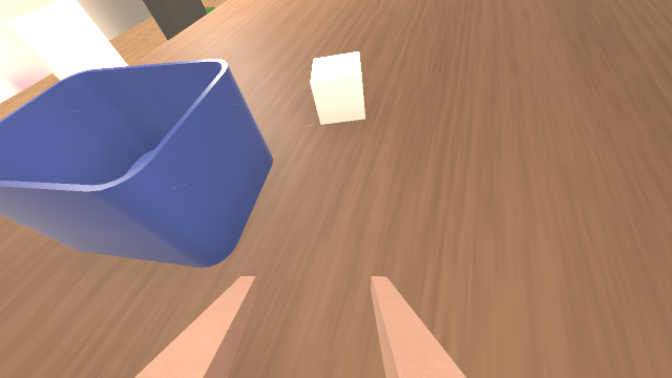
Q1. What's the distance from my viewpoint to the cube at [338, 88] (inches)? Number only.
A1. 8

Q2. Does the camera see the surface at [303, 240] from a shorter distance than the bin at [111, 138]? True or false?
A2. True.

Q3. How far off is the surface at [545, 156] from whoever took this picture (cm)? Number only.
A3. 18

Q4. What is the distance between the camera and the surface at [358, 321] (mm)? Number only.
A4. 135

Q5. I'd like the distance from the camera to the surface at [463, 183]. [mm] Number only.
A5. 178

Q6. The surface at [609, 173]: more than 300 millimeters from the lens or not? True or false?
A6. False.

